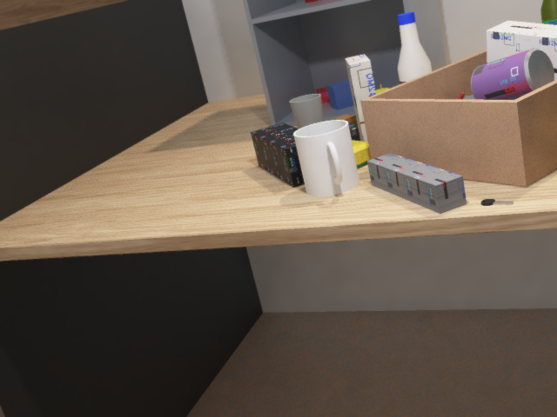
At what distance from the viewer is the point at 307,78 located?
6.148ft

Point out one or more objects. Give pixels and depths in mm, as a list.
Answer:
- can (512,76): 1076 mm
- mug (326,158): 1104 mm

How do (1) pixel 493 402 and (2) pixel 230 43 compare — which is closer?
(1) pixel 493 402

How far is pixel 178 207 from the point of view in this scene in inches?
49.29

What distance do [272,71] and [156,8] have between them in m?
0.551

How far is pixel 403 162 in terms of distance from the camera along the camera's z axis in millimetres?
1060

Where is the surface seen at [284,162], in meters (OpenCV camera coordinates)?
(0.010, -0.081, 1.211)

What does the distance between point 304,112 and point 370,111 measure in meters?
0.263

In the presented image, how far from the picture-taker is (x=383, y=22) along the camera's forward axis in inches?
69.69

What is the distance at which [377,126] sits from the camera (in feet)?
3.793

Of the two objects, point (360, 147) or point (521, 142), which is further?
point (360, 147)

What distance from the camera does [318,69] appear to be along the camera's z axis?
1.885 metres

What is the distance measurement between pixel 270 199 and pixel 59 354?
706 millimetres

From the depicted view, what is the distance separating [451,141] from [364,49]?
83.6 cm

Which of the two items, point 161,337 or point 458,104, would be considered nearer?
point 458,104

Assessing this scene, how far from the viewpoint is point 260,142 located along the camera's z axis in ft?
4.323

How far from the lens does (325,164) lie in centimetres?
110.8

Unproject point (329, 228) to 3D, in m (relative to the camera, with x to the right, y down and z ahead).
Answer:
(0.073, 0.028, 1.006)
